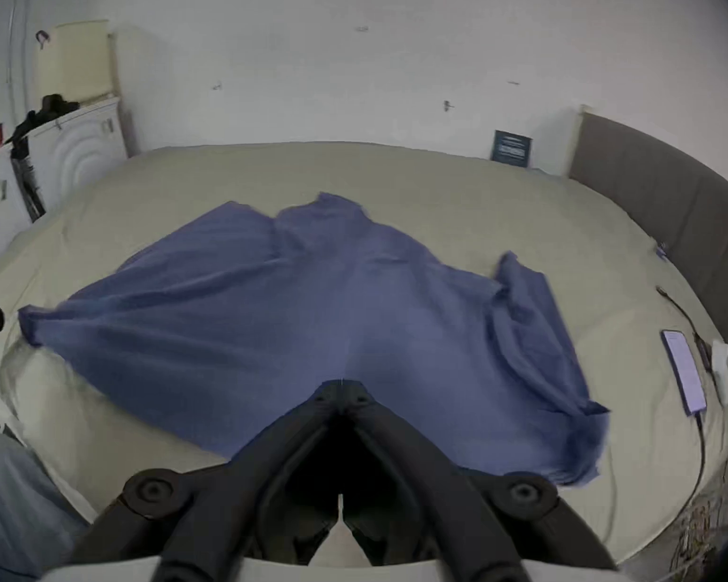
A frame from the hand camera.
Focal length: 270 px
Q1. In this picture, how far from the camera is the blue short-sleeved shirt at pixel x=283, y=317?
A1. 0.279 metres

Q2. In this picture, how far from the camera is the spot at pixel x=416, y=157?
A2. 0.794 metres

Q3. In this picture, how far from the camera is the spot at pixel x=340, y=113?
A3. 0.907 metres

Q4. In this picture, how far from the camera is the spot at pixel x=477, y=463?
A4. 0.183 metres

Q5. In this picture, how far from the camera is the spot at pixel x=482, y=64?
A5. 0.709 metres

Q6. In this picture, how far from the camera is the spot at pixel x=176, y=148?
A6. 0.918 metres

